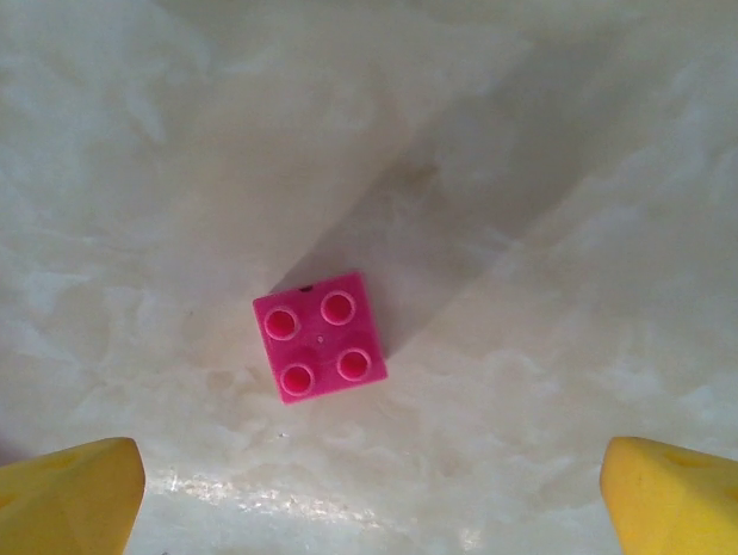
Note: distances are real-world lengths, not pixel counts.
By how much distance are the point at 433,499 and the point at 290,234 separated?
9.9 cm

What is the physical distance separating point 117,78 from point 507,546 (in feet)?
0.646

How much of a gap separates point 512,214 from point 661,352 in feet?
0.217

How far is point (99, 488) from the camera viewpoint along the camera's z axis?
79 mm

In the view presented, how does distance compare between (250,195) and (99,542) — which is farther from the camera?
(250,195)

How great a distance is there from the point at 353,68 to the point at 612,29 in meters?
0.080

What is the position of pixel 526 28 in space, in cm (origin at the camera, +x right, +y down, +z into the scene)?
(4.8, -7.6, 14.2)

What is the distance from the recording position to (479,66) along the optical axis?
5.65 inches

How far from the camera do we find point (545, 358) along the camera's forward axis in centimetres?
15.0

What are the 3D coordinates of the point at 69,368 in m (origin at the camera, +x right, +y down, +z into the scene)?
(-0.099, 0.030, 0.153)

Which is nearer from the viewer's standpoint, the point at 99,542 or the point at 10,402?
the point at 99,542

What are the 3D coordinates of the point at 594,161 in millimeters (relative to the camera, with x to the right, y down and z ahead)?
(70, -36, 145)

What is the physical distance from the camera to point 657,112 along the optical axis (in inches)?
5.65

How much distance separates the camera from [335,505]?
0.508 ft

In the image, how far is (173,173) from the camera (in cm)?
14.8

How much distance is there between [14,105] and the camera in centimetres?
14.7

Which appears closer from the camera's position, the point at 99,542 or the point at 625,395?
the point at 99,542

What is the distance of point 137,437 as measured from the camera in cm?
15.4

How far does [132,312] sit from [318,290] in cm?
6.7

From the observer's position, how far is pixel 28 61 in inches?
5.74

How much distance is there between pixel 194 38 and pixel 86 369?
111mm
